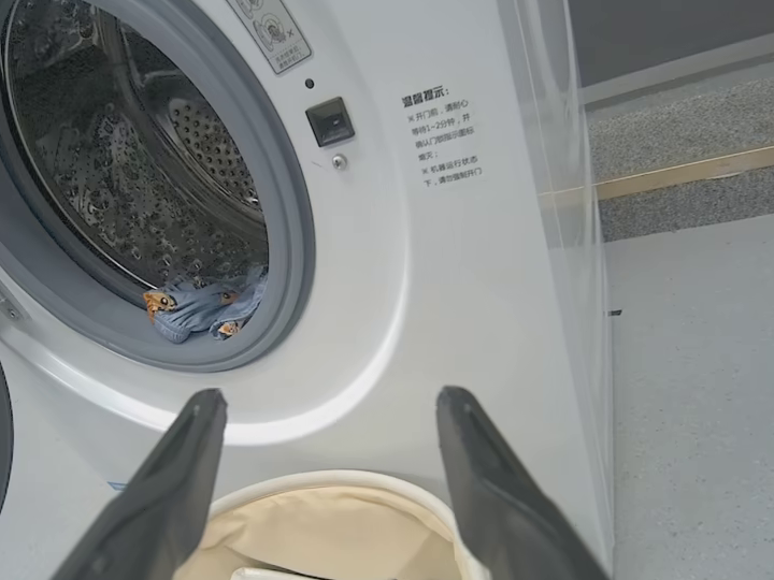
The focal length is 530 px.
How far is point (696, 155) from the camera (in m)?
0.82
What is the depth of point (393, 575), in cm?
49.2
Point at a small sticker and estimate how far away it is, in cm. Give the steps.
Position in the image: (442, 126)
Edges: (432, 87), (456, 183)
Span in the image = sqrt((456 - 432)^2 + (183 - 87)^2) = 99 px
Physical span ≈ 4.8 cm
Depth = focal length * physical span / span in the image = 530 * 4.8 / 99 = 25.7 cm
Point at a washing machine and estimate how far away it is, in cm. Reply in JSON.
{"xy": [92, 131], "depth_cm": 68.7}
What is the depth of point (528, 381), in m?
0.34
